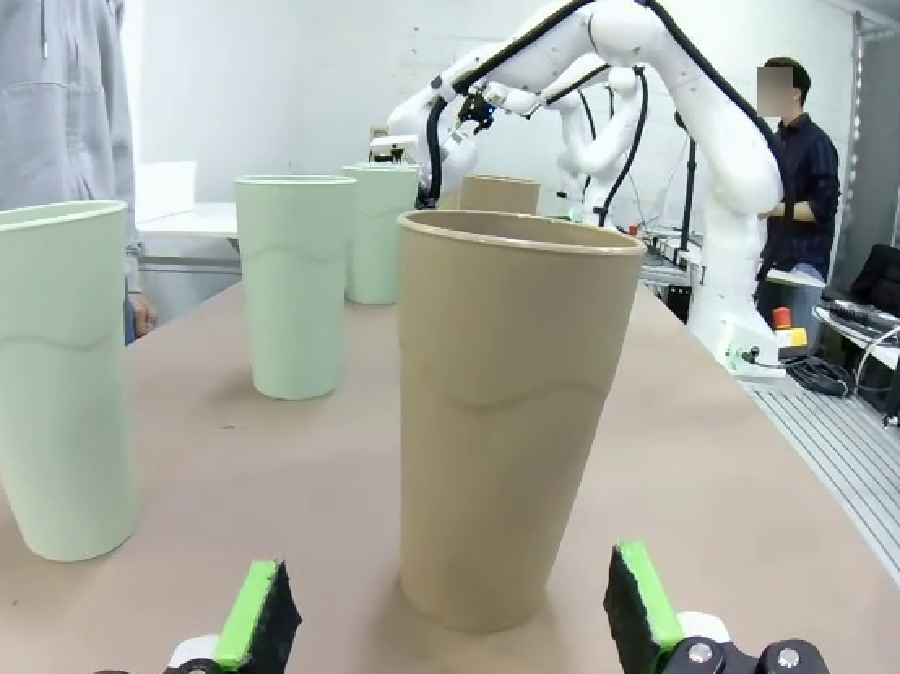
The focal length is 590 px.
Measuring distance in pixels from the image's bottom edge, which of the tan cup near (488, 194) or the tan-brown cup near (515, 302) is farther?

the tan cup

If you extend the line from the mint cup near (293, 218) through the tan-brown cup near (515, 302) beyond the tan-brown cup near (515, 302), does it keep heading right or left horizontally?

right

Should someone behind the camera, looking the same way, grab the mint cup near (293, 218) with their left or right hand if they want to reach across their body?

right

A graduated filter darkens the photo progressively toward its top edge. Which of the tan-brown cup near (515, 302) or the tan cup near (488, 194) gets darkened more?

the tan cup

